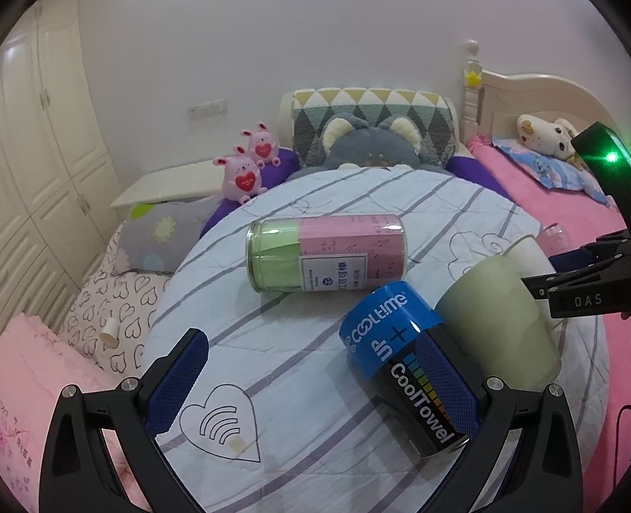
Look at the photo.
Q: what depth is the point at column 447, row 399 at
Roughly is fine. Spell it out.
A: Three inches.
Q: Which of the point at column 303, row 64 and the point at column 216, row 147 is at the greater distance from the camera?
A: The point at column 216, row 147.
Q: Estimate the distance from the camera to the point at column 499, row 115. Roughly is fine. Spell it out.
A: Thirty-two inches.
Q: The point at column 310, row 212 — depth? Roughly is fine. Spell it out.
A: Thirteen inches.
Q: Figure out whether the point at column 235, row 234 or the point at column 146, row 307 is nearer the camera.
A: The point at column 235, row 234.
